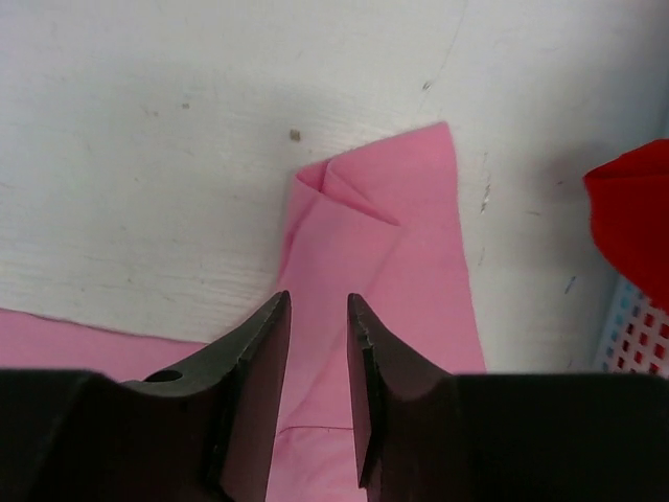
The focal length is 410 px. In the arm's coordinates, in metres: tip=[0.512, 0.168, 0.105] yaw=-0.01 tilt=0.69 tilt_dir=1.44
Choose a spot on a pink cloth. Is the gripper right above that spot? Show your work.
Pink cloth: pixel (372, 229)
Going straight down, the gripper lands at: (309, 256)
Offset right in the image ≈ 0.036 m
Offset up in the image ≈ 0.014 m
Image right, in the arm's axes = (cos(yaw), sin(yaw)) = (cos(-0.01), sin(-0.01)) = (1.000, -0.010)
Image up, in the arm's axes = (-sin(yaw), cos(yaw)) = (0.010, 1.000)
Move = offset right × image right + offset up × image up = 0.036 × (1.000, -0.010) + 0.014 × (0.010, 1.000) = (0.036, 0.014) m
New position = tip + move = (0.512, 0.168) + (0.036, 0.014) = (0.548, 0.182) m
Distance to move = √(0.036² + 0.014²) = 0.039 m
Lined up (within 0.02 m)? 0.039 ≥ 0.02, so no
